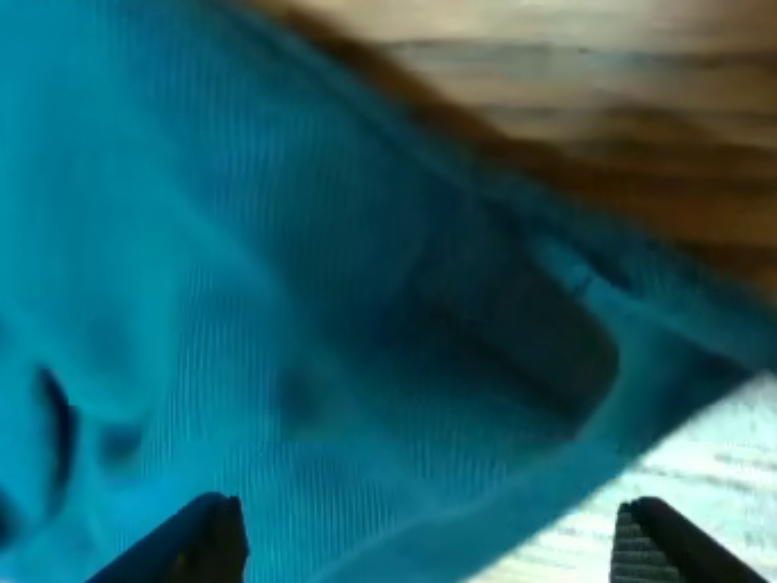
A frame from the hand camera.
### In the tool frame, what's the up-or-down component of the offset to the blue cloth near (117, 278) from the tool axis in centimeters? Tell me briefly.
Estimate: 2.4 cm up.

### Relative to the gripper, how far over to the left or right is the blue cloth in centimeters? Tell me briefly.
Approximately 4.6 cm left.

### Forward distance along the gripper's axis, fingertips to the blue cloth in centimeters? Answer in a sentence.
I'd say 2.7 cm.

